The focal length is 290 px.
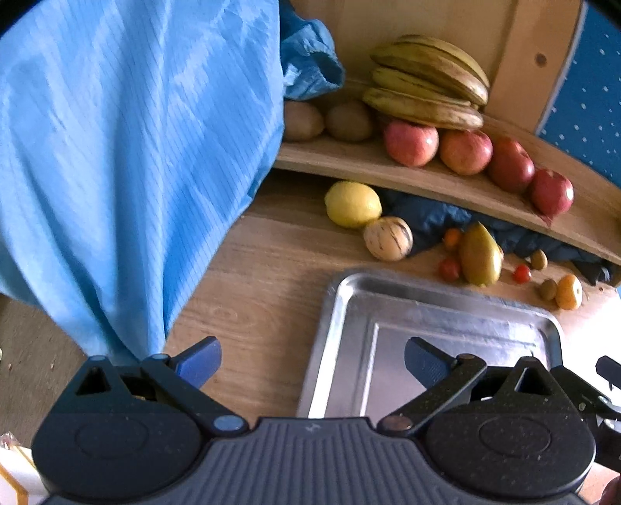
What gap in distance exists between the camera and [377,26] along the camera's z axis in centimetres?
24.9

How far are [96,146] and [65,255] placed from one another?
0.09m

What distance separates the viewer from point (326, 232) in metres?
0.32

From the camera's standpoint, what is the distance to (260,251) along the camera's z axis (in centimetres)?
29.4

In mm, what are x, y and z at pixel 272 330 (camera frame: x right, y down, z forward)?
(-33, 54, 243)

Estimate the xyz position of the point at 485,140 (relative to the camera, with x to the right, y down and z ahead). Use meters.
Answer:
(0.202, -0.147, 0.262)

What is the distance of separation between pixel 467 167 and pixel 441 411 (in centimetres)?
30.0

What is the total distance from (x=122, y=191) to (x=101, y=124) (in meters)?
0.05

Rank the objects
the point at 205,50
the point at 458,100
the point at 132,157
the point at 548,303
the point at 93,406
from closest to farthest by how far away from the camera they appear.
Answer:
the point at 93,406, the point at 132,157, the point at 205,50, the point at 458,100, the point at 548,303

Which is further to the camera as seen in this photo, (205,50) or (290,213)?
(290,213)

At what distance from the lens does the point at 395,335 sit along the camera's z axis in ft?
0.81

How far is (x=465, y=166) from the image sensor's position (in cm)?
27.8

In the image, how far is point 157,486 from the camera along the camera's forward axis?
0.117 ft

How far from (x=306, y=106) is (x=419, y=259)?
0.22m

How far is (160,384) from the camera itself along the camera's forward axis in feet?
0.23

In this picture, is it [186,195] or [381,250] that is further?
[381,250]

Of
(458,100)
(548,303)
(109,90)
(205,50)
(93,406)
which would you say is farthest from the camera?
(548,303)

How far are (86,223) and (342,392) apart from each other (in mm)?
238

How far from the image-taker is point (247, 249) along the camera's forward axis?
0.29m

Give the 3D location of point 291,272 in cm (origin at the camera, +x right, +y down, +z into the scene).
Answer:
(-1.9, 0.4, 28.0)

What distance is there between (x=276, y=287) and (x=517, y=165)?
31.1 cm

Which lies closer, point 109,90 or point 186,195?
point 109,90

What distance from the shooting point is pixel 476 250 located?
0.27 metres
